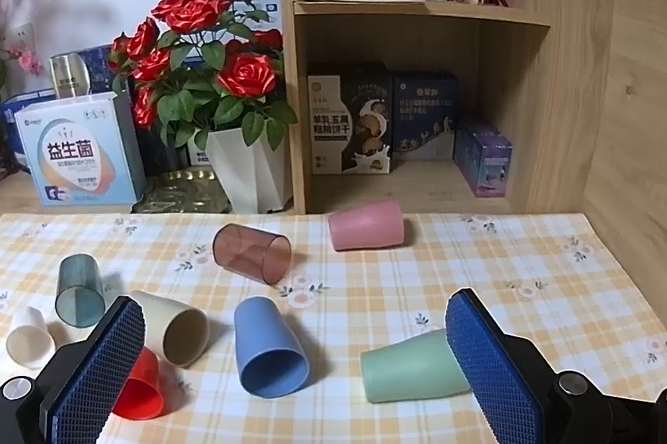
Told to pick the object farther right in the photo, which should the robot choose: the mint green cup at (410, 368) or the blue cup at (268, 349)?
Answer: the mint green cup
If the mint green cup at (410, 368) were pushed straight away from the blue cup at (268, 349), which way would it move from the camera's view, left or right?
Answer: right
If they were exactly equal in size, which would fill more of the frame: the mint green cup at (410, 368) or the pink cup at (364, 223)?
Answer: the mint green cup
